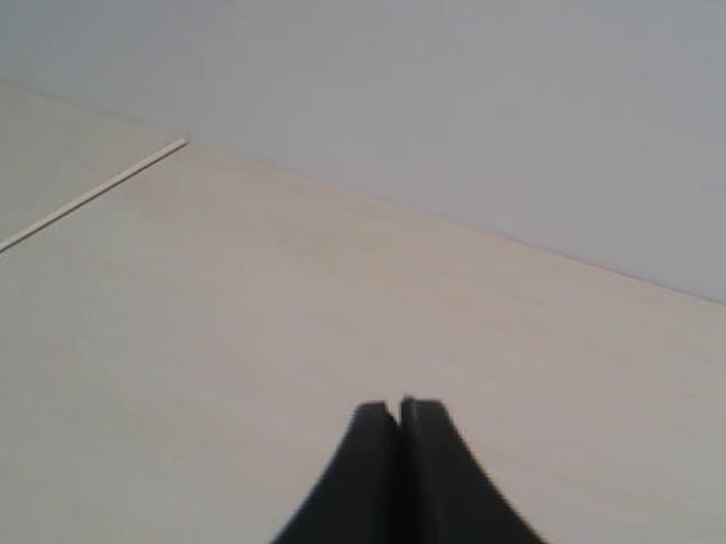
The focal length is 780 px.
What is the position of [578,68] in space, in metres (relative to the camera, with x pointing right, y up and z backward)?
(0.162, 0.153, -0.585)

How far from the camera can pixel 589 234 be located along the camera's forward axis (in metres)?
0.654

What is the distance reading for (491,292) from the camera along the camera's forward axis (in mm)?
602

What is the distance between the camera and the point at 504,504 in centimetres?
8.7

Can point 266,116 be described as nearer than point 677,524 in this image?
No

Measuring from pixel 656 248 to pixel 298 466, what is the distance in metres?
0.380

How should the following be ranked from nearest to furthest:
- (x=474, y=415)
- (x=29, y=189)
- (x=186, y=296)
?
(x=474, y=415)
(x=186, y=296)
(x=29, y=189)

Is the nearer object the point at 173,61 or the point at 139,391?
the point at 139,391

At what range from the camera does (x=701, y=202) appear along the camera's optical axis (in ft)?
2.004

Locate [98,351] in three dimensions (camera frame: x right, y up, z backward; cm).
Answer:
(-15.1, -4.5, -45.8)

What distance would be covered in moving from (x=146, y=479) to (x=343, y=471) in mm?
315

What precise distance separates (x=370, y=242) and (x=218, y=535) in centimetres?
31.4

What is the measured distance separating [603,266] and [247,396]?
14.02 inches

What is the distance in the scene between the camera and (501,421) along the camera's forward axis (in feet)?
1.535

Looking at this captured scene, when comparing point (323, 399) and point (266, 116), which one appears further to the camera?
point (266, 116)

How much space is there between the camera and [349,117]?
0.664 m

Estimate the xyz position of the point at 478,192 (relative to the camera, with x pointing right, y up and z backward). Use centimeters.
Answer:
(9.9, 6.7, -66.4)

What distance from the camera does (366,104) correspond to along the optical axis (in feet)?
2.141

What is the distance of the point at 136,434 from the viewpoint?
0.407 metres

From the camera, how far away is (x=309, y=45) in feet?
2.102

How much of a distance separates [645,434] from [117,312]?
0.332 metres

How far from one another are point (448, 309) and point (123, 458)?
0.844ft

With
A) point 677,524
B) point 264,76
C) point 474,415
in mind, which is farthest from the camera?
point 264,76
